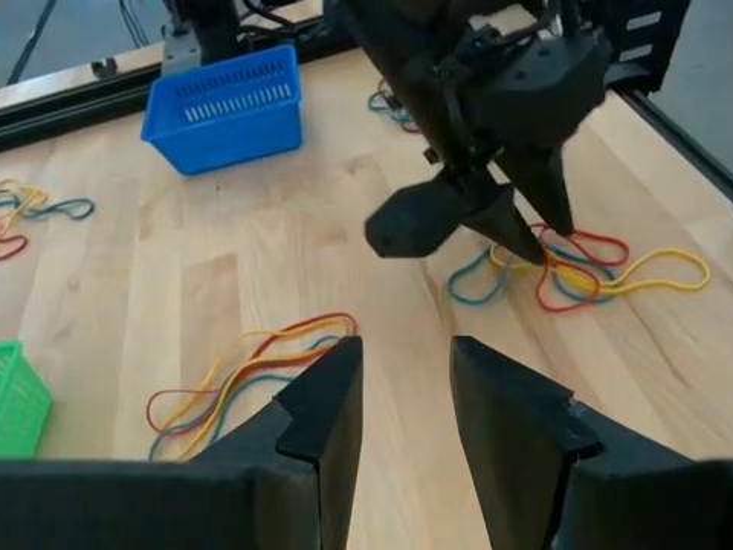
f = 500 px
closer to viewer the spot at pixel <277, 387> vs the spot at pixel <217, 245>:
the spot at pixel <277, 387>
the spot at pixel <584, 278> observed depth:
13.3 in
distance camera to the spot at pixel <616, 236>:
14.1 in
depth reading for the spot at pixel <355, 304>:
14.2 in
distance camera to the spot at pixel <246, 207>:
17.8 in
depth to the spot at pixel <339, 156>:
18.7 in
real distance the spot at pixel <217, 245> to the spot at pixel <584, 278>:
11.5 in
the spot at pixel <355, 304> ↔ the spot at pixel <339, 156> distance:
6.9 in
